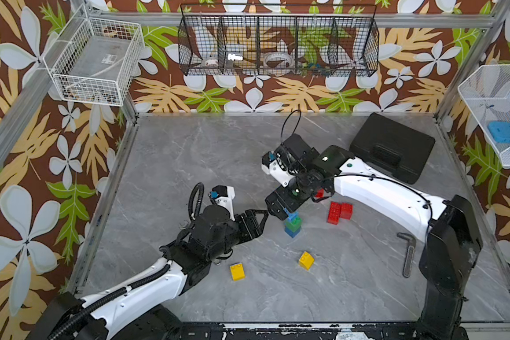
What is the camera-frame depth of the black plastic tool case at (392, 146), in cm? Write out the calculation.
Physical span ≈ 23.4 cm
Edges: (359, 129), (425, 162)
Span in pixels = sqrt((425 - 359)^2 + (162 - 129)^2) = 74 px
Focal length ≈ 320 px
Distance from the camera = focal length * physical span / span in pixels = 320 * 23.4 / 74 = 101.2 cm
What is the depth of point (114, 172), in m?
1.118
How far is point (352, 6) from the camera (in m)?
0.935
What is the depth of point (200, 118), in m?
1.228
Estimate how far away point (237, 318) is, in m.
0.795
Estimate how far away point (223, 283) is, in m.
0.850
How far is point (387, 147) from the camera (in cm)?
106.1
